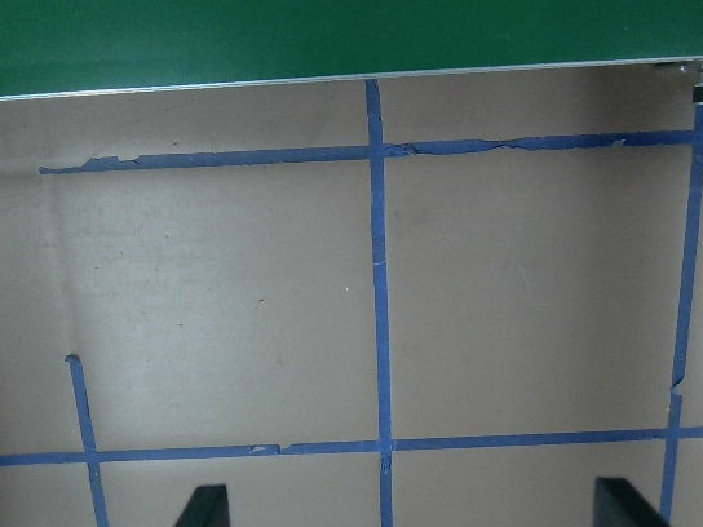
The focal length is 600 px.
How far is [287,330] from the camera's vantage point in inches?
18.69

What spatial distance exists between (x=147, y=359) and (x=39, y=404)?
0.100 metres

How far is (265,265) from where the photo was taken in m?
0.463

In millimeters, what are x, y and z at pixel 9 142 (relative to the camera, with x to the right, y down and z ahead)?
(-250, -89, 446)

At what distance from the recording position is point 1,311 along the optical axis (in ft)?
1.558

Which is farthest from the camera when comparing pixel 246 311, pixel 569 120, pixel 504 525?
pixel 504 525

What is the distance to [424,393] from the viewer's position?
484 mm

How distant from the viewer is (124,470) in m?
0.504

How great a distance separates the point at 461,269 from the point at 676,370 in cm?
19.5

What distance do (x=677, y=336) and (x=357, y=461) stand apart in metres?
0.278

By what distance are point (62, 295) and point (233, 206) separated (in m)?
0.153

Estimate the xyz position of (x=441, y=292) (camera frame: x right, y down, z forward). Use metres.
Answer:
(0.070, 0.023, 0.466)

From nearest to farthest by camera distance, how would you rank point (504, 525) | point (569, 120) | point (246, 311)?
point (569, 120) → point (246, 311) → point (504, 525)

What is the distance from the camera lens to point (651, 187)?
445 mm

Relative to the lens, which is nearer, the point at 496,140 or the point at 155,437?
the point at 496,140

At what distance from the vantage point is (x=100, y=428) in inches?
19.53

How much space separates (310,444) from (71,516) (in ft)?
0.715

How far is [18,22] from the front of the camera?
0.363m

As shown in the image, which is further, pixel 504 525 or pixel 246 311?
pixel 504 525

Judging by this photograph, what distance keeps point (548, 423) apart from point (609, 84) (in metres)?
0.267

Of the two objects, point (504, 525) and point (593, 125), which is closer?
point (593, 125)

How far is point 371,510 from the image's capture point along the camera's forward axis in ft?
1.669

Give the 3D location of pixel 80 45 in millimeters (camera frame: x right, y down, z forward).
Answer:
(-161, -130, 364)
